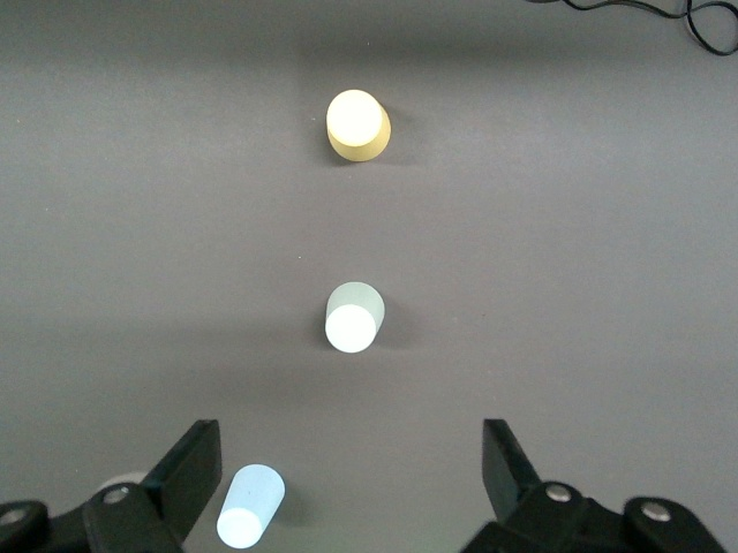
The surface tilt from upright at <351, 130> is 86 deg.
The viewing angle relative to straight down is 10 deg.
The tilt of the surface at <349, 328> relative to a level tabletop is 9 deg.
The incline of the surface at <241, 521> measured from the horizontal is 3 deg.
